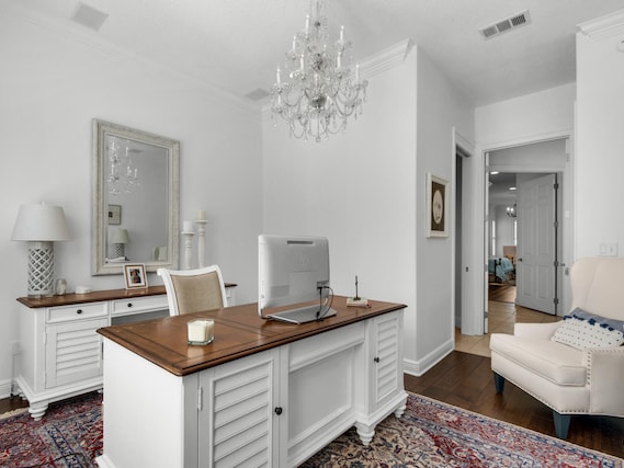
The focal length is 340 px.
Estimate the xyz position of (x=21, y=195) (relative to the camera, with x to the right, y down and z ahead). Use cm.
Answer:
(-224, -30, 259)

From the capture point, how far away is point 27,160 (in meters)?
2.62

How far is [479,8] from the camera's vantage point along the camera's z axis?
2684 millimetres

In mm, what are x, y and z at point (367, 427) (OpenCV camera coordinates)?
(320, 1120, 1997)

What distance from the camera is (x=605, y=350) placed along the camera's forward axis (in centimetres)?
207

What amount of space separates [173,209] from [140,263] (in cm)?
65

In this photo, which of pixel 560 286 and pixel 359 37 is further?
pixel 560 286

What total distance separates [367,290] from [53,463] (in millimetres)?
2682

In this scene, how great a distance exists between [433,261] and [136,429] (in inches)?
115

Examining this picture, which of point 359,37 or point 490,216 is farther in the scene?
point 490,216

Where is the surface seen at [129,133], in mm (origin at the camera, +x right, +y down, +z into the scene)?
(-1717, -950, 3197)

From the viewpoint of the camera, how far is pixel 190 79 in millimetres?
3703

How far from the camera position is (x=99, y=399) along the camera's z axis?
253cm

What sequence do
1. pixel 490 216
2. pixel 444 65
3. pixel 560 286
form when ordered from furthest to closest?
pixel 490 216 → pixel 560 286 → pixel 444 65

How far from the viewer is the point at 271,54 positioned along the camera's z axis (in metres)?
3.32

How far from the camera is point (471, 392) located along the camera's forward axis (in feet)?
9.20

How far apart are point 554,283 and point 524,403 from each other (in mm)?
3781

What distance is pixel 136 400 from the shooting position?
1.38 m

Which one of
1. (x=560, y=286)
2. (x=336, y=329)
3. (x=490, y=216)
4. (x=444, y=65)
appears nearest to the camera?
(x=336, y=329)

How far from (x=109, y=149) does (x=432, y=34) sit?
306 centimetres

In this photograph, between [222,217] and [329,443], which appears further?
[222,217]

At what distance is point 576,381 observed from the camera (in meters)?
2.12

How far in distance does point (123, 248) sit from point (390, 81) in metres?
3.00
